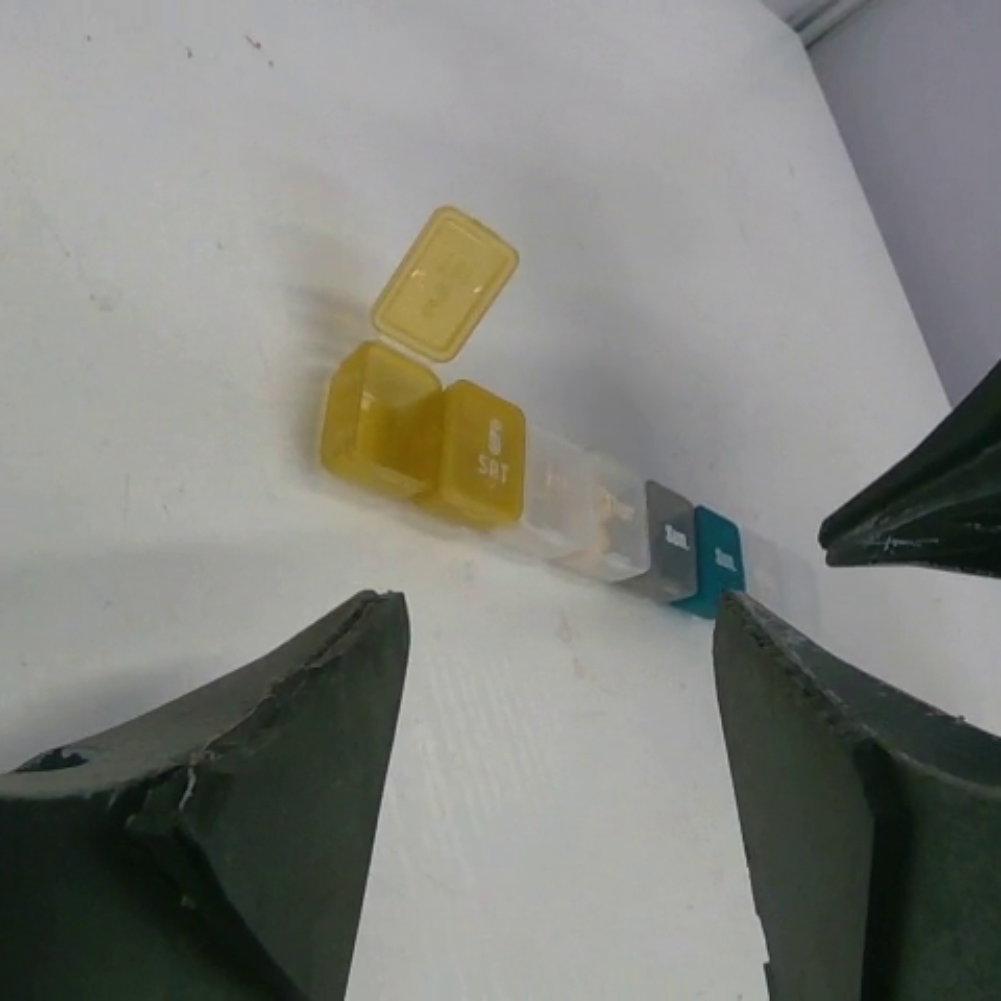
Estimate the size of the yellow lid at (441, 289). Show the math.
Real size ~ 4.1 cm
Edges: (404, 345), (484, 225)
Size in pixels = sqrt((484 - 404)**2 + (345 - 225)**2) = 144 px
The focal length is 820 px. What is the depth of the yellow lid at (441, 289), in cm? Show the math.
Distance from the camera = focal length * real size / size in pixels = 820 * 4.1 / 144 = 23.3 cm
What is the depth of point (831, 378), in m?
0.520
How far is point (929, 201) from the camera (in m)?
0.729
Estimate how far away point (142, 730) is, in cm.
8.3
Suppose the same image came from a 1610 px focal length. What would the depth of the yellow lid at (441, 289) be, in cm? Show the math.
Distance from the camera = focal length * real size / size in pixels = 1610 * 4.1 / 144 = 45.8 cm
